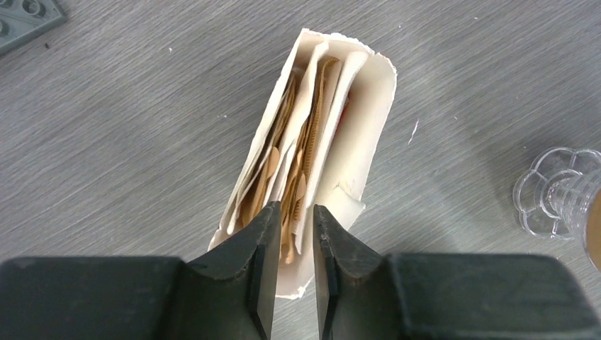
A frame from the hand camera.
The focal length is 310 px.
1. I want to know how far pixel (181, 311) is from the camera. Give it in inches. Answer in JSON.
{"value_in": 1.4}
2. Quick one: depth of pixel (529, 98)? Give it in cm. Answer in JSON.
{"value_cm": 28.8}
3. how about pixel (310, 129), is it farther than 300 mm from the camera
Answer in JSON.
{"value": false}
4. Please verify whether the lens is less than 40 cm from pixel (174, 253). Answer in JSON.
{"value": true}
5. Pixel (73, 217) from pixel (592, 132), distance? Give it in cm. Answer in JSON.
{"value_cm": 51.1}
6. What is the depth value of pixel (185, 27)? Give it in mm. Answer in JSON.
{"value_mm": 262}
